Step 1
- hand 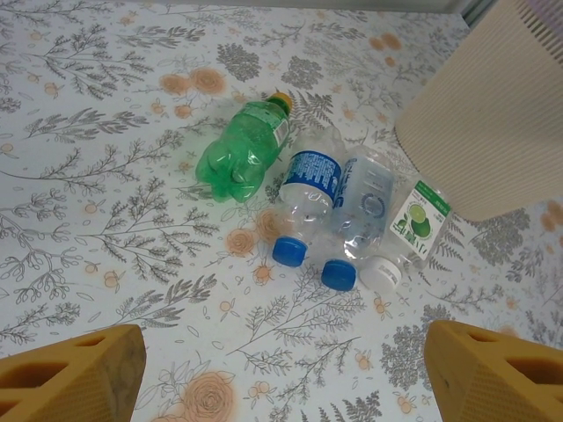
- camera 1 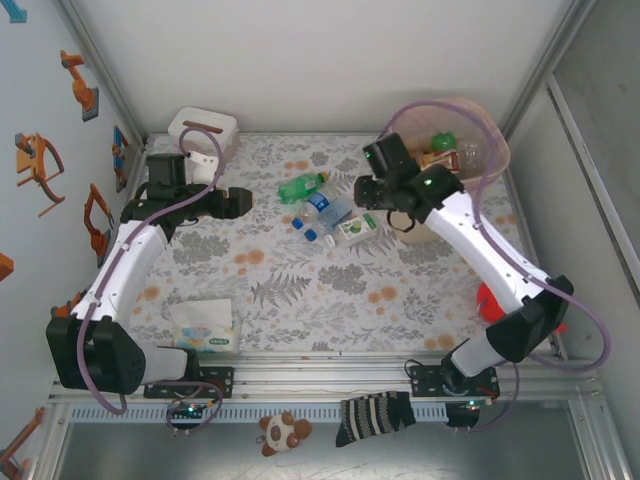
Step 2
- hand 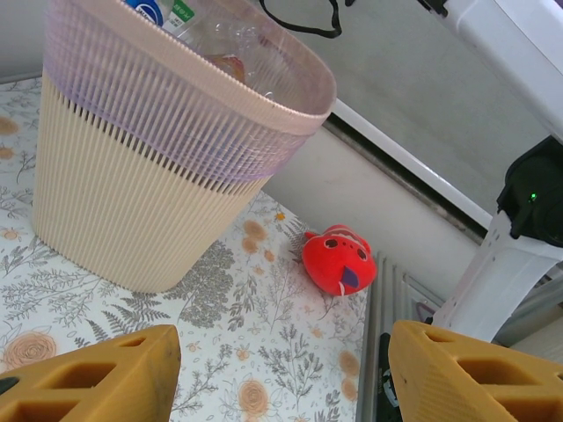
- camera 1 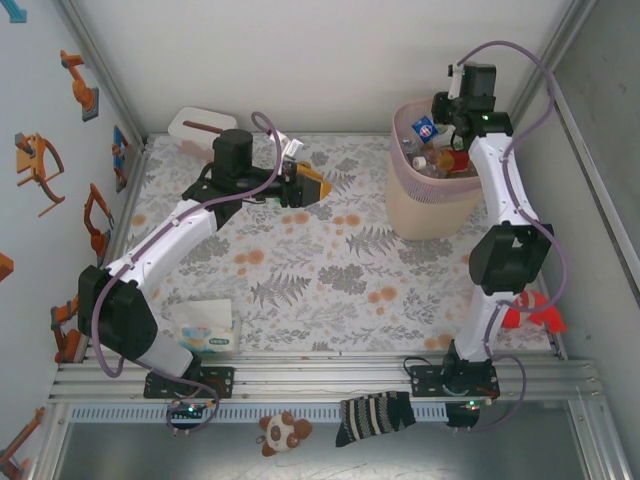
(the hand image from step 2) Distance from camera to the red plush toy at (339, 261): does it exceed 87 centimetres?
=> no
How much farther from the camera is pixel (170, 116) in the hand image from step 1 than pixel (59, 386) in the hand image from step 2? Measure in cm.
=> 30.9
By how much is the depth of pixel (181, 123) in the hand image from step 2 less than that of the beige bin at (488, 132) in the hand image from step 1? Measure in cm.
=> 13.1
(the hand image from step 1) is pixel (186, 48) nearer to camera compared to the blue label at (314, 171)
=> no
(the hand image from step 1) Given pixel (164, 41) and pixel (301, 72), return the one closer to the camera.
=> pixel (164, 41)
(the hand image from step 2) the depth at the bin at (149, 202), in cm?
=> 32.0
